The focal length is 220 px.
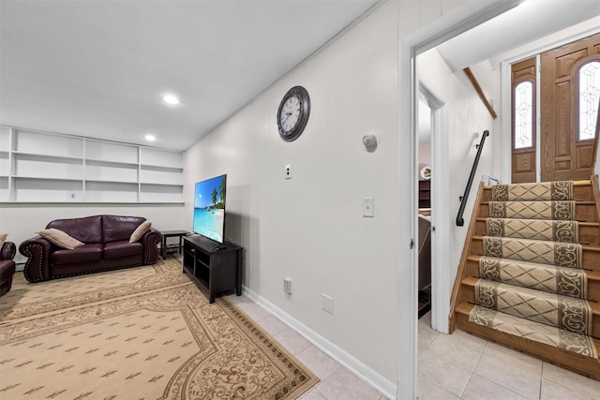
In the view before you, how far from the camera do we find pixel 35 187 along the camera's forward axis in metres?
3.96

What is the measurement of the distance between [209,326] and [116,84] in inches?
106

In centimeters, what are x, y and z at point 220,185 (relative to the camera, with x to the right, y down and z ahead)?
(-97, -18, 272)

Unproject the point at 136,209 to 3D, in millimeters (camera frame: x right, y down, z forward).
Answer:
(-3556, 204, 4836)

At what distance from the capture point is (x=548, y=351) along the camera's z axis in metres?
1.55

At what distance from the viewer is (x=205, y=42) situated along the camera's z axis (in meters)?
1.76

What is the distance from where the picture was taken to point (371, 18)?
1.46 m

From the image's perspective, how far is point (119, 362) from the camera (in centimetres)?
156

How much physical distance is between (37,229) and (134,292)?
9.44ft

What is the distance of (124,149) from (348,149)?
17.1 ft

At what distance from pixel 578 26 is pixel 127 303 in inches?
266

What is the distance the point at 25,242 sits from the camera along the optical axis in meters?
3.08

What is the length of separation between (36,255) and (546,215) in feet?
20.9

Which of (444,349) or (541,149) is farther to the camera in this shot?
(541,149)

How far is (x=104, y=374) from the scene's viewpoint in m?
1.45

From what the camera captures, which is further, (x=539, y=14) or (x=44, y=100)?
(x=44, y=100)

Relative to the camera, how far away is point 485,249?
2357 mm

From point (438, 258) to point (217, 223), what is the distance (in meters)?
2.38

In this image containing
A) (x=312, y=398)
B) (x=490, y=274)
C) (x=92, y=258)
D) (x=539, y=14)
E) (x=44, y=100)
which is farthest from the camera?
(x=92, y=258)

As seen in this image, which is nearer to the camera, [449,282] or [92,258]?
[449,282]

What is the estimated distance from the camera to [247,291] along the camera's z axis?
2691mm

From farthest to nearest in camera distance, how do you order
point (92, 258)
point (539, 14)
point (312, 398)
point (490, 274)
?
point (92, 258) → point (490, 274) → point (539, 14) → point (312, 398)

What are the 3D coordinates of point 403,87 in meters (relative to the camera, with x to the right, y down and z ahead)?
(0.59, -0.64, 1.27)
